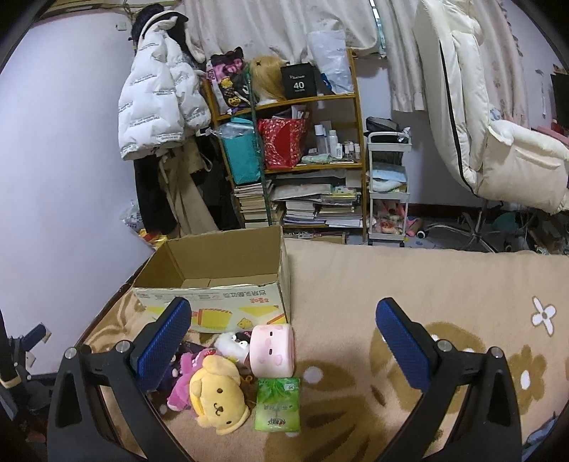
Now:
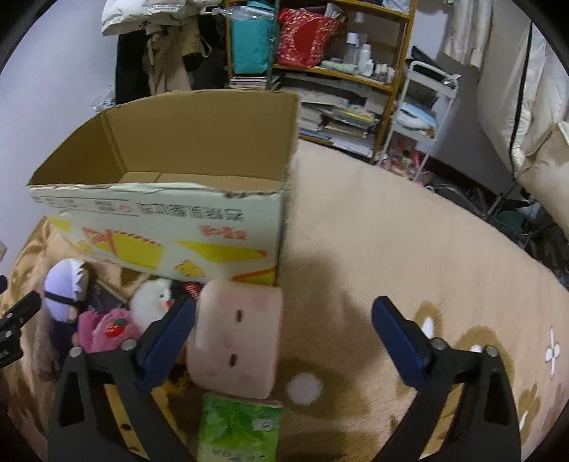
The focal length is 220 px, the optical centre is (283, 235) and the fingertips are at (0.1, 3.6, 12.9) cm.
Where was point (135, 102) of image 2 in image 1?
[186, 237]
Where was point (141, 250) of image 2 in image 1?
[219, 317]
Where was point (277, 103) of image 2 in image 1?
[269, 234]
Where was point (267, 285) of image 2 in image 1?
[282, 323]
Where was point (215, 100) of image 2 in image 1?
[235, 236]
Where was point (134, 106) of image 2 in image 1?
[186, 241]
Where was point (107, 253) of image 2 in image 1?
[193, 325]
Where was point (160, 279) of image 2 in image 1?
[228, 332]
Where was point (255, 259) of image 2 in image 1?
[274, 310]
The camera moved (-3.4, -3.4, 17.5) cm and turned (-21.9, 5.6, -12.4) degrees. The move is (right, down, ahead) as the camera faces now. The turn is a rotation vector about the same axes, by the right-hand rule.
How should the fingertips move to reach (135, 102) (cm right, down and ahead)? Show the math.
Match in image 1: (186, 237)
Lens distortion: too large to triangulate
Estimated depth: about 16.9 cm
Right of the camera: about -16.6 cm
Down from the camera: about -15.0 cm
From the fingertips = (right, down, depth) - fingertips = (-16.6, -15.0, 16.9) - (0.1, 3.6, 12.9) = (-16.7, -18.6, 4.0) cm
Between the fingers? no
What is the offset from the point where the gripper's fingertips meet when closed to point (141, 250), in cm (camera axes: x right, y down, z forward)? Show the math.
Match in image 1: (219, 317)
Lens distortion: too large to triangulate
Estimated depth: about 13.9 cm
Right of the camera: about -10.6 cm
Down from the camera: about 1.0 cm
From the fingertips = (right, down, depth) - fingertips = (-10.6, 1.0, 13.9) - (0.1, 3.6, 12.9) = (-10.7, -2.6, 1.0) cm
Between the fingers? no
